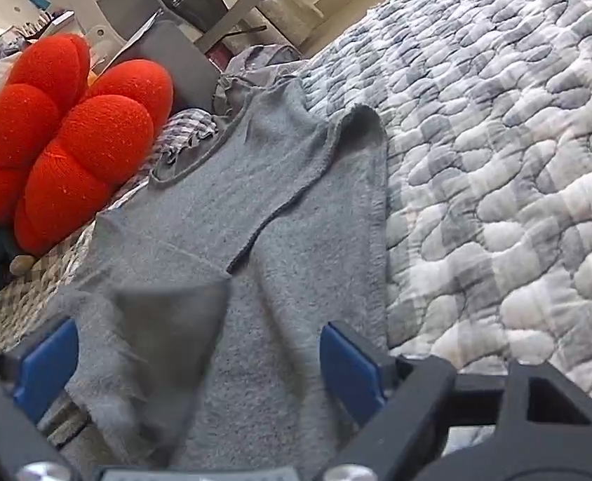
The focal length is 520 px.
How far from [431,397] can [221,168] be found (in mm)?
341

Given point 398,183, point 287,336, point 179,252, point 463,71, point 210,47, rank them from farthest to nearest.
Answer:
1. point 210,47
2. point 179,252
3. point 463,71
4. point 398,183
5. point 287,336

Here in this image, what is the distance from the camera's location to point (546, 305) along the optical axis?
0.442 feet

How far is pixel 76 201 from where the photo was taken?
0.66 metres

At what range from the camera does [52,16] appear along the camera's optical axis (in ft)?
6.14

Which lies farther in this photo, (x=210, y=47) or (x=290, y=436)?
(x=210, y=47)

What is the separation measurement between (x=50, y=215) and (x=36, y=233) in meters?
0.06

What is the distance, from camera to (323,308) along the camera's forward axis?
196mm

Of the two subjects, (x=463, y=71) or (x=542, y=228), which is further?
(x=463, y=71)

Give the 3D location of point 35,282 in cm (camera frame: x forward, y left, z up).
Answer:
(68.2, 37.1, -6.6)

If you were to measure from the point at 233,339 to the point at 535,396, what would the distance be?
0.15m

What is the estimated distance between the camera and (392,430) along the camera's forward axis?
0.07 m

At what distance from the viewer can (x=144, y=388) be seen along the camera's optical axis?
234 millimetres

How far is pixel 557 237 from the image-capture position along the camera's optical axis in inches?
5.81

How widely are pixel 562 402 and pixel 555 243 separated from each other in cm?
8.1

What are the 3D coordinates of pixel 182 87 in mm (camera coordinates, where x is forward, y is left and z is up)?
(903, 202, 279)

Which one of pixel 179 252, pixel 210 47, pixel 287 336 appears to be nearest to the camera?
pixel 287 336

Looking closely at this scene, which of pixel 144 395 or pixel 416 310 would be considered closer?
pixel 416 310

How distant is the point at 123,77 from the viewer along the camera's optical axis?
71.7 cm

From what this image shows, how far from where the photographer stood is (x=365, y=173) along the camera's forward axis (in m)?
0.24

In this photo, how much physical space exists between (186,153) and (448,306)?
377 millimetres

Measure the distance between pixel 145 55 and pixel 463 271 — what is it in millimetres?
838

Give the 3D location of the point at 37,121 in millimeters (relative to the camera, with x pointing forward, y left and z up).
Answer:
(679, 374, 173)
